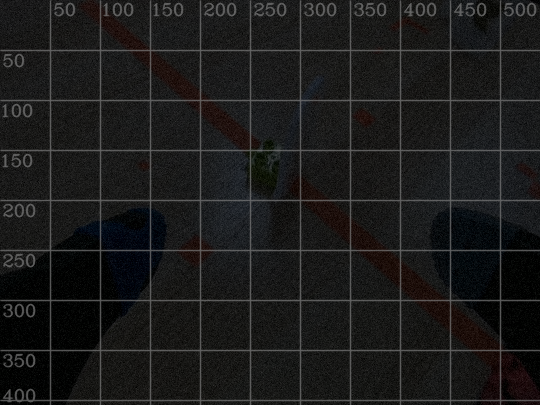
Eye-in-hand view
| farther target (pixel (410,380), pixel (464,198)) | pixel (464,198) |
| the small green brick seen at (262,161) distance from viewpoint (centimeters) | 26.9 |
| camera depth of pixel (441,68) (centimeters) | 39.6 |
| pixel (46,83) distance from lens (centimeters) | 30.9 |
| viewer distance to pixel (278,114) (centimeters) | 32.4 |
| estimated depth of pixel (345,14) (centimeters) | 42.9 |
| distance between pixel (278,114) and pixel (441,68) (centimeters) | 22.5 |
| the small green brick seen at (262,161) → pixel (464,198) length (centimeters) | 18.8 |
